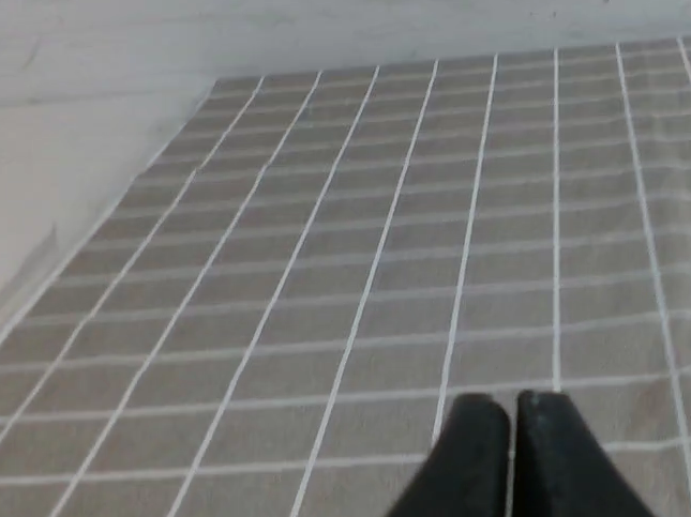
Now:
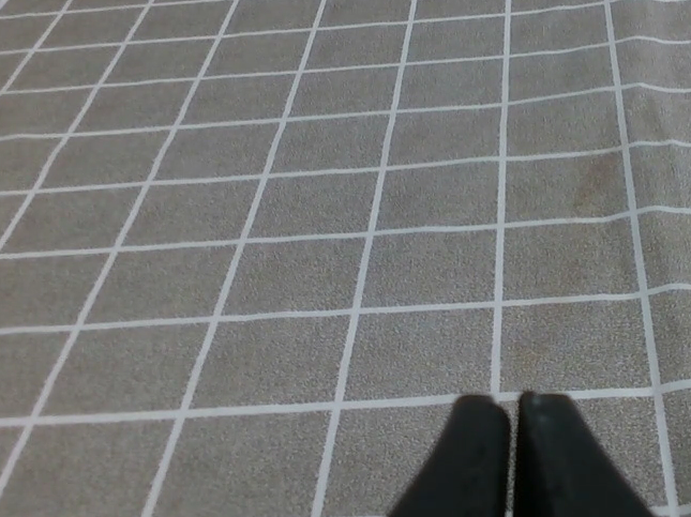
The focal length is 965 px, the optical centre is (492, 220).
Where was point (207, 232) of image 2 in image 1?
[278, 454]
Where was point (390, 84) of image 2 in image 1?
[448, 310]
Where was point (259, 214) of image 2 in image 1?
[327, 436]
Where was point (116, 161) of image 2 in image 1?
[194, 382]
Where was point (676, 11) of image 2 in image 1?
out of view
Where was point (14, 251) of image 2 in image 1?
[98, 471]
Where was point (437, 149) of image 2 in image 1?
[495, 374]
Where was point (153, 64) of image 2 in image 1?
[230, 291]
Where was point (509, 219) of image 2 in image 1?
hidden
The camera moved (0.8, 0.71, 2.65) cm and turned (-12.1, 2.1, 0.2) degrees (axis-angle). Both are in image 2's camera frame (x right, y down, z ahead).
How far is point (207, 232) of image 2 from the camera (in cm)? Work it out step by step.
Match in image 1: (278, 454)
Lens distortion: small
Corrected for the turn = (278, 454) rotated by (12.1, -2.1, -0.2) degrees = (247, 248)
Shift in x = 247 − 207 = 40 px
Pixels from centre = 247 − 492 = -245 px
Depth = (focal length × move right − pixels from centre × move ahead) / shift = (965 × 0.8 − (-245) × 2.65) / 40 = (772 − (-649.25)) / 40 = 1421.25 / 40 = 35.5 cm
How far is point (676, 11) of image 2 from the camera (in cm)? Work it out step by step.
Match in image 1: out of view, so can't triangulate
Depth ≈ 45.6 cm
